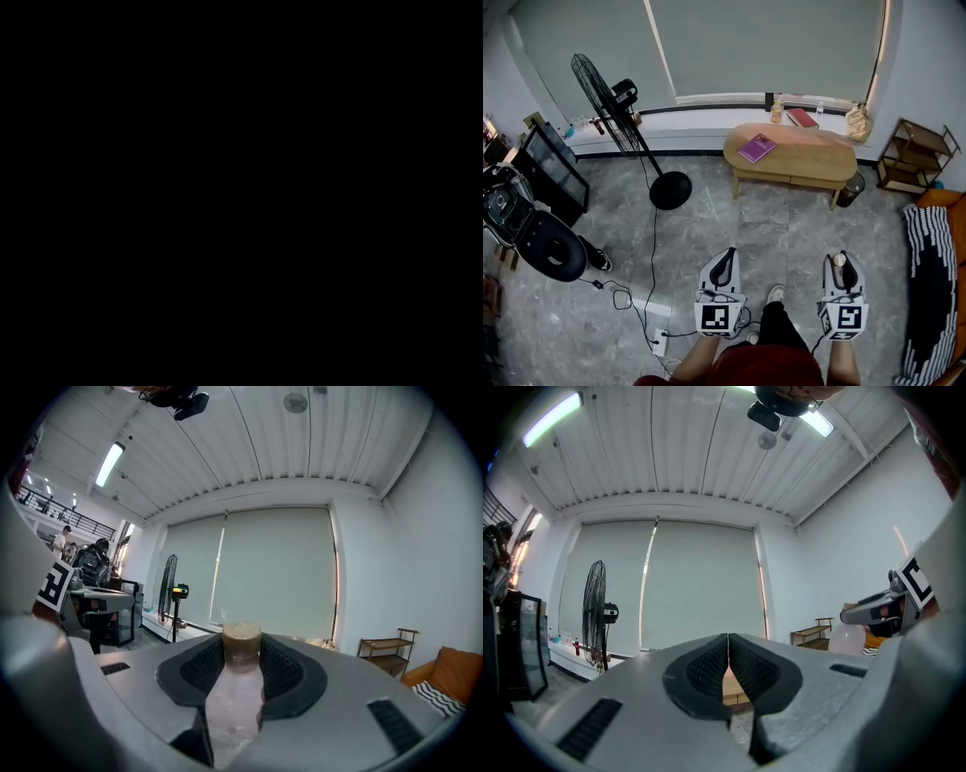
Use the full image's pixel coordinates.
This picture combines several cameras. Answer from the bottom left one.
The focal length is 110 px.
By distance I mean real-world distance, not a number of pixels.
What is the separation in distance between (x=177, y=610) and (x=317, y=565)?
1813 millimetres

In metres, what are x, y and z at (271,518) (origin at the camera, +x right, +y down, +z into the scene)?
(0.433, -0.948, 1.671)

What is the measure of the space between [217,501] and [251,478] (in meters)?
0.699

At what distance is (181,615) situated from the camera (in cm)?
190.3

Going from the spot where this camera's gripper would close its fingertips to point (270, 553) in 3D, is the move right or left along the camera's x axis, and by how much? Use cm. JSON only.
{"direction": "right", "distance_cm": 38.3}

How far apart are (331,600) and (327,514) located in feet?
4.278

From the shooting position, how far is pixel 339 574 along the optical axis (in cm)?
122.6

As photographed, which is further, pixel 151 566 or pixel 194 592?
pixel 151 566

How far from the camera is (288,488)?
1.371 metres

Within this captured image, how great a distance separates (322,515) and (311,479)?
583mm

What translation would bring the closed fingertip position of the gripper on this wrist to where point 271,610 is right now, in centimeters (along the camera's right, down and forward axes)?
(36.5, 38.1, 134.1)

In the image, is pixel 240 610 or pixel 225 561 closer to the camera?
pixel 240 610

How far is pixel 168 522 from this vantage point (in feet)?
8.013

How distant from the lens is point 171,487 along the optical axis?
1.672m

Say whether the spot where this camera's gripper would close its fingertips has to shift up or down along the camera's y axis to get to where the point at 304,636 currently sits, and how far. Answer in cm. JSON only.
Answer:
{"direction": "down", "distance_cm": 70.8}

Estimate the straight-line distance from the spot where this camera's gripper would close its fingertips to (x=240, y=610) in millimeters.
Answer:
1526

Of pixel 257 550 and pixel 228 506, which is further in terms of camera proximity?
pixel 228 506

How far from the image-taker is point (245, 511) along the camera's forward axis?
72.58 inches

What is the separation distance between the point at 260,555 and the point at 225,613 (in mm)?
998

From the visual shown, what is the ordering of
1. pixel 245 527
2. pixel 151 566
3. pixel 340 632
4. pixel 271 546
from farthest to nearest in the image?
pixel 151 566
pixel 245 527
pixel 271 546
pixel 340 632

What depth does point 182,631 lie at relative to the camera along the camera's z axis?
164.2cm

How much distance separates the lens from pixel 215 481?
1.600 meters

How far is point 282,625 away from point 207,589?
1.252 m

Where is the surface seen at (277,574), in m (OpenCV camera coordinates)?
(0.458, -0.036, 1.498)

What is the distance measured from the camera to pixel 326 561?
4.374 ft

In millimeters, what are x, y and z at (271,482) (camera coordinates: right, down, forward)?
(439, -1492, 1458)

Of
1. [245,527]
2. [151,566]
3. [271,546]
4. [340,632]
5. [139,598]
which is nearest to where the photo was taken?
[340,632]
